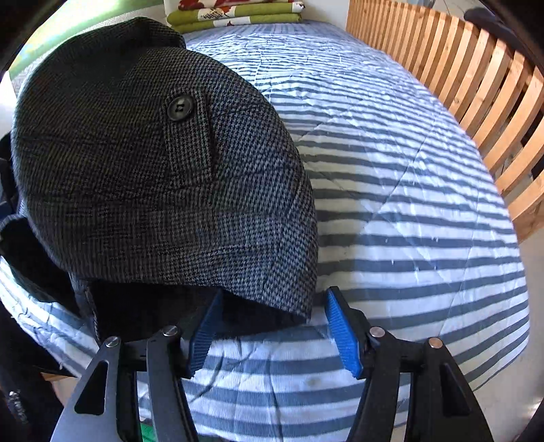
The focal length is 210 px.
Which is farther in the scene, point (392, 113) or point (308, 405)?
point (392, 113)

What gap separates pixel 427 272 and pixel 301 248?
103mm

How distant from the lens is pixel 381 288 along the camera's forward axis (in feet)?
0.403

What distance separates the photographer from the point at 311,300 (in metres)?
0.110

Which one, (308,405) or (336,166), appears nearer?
(308,405)

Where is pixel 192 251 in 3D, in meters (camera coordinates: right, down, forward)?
(-0.045, 0.009, 0.113)

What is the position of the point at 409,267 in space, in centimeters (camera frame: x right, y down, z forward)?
(9.9, 2.3, 12.8)

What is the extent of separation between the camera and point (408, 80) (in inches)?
11.82

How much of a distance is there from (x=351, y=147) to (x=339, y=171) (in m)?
0.039

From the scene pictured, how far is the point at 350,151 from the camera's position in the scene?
17.7cm

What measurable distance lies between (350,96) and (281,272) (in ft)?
0.858

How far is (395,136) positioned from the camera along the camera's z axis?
192 mm

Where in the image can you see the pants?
[146, 163]

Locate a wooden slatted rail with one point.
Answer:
[458,78]

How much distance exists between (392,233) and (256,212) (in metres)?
0.102

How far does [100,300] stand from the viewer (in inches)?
4.39

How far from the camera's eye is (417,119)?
0.217 m

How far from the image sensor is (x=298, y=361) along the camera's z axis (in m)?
0.106

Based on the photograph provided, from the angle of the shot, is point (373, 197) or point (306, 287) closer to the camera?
point (306, 287)
